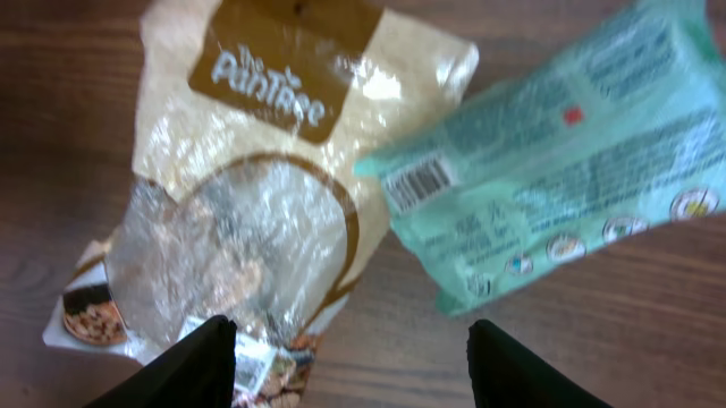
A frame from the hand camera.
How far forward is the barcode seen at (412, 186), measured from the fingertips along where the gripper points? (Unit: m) approximately 0.07 meters
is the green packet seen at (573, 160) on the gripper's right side yes
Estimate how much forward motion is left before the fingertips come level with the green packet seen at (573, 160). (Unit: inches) approximately 2 inches
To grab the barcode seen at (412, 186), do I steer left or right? right
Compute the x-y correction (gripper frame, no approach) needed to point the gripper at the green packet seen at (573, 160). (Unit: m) right: 0.07 meters / up: 0.03 meters
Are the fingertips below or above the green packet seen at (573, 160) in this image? below
